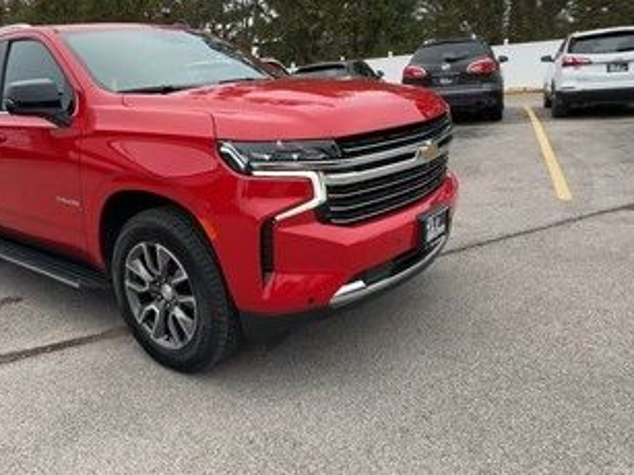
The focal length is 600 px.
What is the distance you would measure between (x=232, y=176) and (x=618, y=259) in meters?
3.17

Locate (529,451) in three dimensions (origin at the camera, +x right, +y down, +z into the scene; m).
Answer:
(0.81, 0.83, 2.54)

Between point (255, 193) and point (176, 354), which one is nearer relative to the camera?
point (255, 193)

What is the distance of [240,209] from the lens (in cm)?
261

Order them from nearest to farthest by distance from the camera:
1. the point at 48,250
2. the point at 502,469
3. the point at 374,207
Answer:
1. the point at 502,469
2. the point at 374,207
3. the point at 48,250

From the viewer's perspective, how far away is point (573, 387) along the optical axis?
2.98m

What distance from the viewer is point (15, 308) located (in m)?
4.09

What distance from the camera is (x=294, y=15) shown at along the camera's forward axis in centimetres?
2519

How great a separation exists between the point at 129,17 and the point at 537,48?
16.7m

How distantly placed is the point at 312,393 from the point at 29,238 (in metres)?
2.28

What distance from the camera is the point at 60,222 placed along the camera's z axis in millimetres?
3498

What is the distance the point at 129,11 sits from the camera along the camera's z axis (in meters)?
25.7

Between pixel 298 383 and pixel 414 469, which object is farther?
pixel 298 383

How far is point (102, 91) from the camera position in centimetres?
315

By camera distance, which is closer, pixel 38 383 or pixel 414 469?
pixel 414 469

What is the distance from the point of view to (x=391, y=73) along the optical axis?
22.9 m

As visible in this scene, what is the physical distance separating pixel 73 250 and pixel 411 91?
224cm

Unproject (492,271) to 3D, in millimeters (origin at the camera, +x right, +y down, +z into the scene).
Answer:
(1197, 226, 4430)

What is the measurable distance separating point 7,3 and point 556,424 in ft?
141

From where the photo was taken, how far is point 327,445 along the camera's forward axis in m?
2.59

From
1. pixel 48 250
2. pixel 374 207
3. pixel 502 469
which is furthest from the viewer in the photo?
pixel 48 250

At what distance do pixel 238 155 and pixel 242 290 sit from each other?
61 centimetres

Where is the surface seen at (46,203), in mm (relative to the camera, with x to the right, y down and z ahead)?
(-1696, -211, 3550)
